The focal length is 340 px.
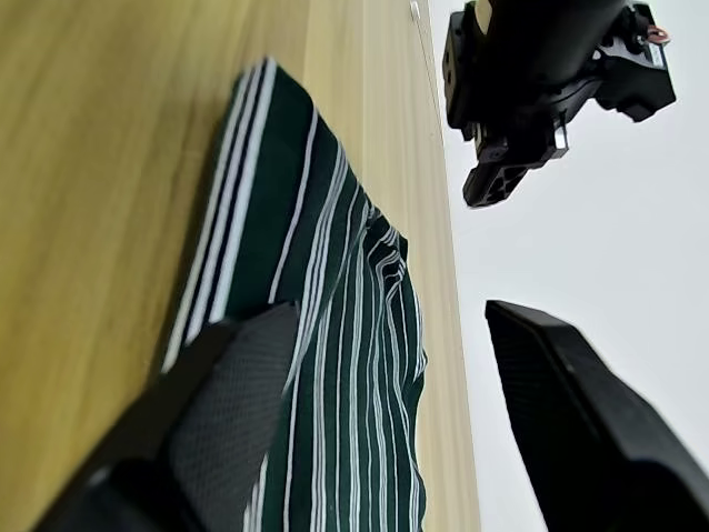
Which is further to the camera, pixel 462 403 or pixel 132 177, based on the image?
pixel 462 403

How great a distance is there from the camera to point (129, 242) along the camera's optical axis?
0.100 metres

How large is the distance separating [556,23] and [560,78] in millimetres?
26

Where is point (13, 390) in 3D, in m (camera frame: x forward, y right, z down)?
(0.072, -0.074, 0.027)

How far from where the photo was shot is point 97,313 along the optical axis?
9.0 cm

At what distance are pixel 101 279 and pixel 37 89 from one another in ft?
0.161

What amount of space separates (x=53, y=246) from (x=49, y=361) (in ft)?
0.091

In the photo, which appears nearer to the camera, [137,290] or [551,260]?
[137,290]

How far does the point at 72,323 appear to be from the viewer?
8.4 cm

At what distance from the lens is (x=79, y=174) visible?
0.092 m

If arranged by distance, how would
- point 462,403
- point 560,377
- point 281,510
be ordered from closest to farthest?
point 560,377 → point 281,510 → point 462,403

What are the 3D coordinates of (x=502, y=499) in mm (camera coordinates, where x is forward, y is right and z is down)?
(534, 244, 384)

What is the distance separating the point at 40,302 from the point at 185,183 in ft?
0.181

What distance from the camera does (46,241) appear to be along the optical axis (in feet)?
0.271

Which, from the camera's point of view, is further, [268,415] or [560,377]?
[268,415]

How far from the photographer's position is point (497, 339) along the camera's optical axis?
8.8cm

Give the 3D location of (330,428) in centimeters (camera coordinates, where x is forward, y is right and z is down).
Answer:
(17.7, -1.3, 8.7)

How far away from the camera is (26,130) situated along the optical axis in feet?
0.270

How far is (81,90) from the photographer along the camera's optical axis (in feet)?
0.312

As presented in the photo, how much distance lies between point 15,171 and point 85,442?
66 millimetres

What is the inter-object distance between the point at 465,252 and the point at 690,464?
62.3cm

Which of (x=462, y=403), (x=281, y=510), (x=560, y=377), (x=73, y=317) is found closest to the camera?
(x=560, y=377)

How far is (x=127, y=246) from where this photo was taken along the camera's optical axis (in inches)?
3.92
